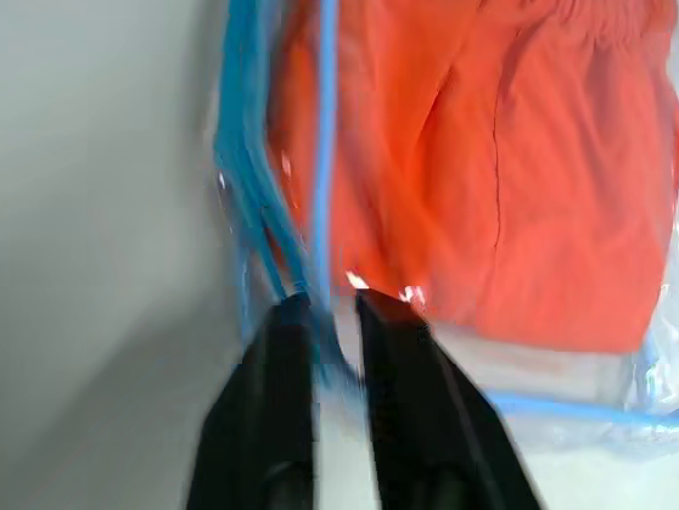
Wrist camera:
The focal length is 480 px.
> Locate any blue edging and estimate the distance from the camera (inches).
x=323, y=157, 4.1 inches
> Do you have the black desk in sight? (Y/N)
N
